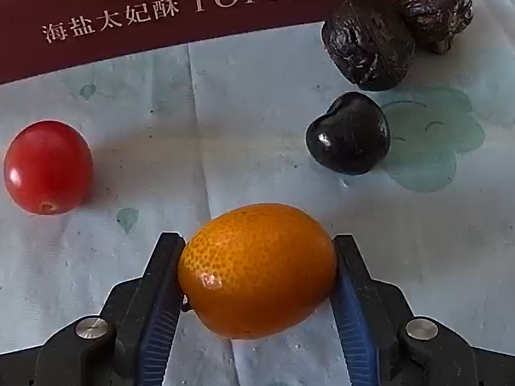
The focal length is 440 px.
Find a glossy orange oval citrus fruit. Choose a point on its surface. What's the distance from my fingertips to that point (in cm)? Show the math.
Where the fingertips would meet: pixel (253, 244), depth ≈ 13.1 cm
Glossy orange oval citrus fruit: pixel (258, 267), depth ≈ 9.6 cm
Ahead = object depth - fingertip depth = 9.6 - 13.1 = -3.5 cm
Right of the fingertips ≈ 0.1 cm
Down from the fingertips ≈ -0.4 cm
Straight-line distance = √(ahead² + right² + down²) = √((-3.5)² + 0.1² + (-0.4)²) = 3.5 cm
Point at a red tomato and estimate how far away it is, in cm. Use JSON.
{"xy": [49, 171], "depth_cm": 12.2}
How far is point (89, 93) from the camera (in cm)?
16.8
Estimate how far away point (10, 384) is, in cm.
6.2
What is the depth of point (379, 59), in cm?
14.7
